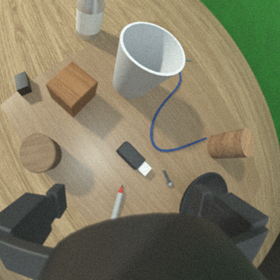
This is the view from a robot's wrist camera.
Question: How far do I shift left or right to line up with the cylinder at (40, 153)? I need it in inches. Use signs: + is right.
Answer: -3.9

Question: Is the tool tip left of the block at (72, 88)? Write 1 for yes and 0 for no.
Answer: 0

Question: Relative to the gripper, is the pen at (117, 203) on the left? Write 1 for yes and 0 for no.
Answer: 1

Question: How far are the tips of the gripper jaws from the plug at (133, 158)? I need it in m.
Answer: 0.113

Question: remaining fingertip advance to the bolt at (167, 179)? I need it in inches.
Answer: 5.1

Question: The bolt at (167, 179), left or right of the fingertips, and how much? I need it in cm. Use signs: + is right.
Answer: 7.2

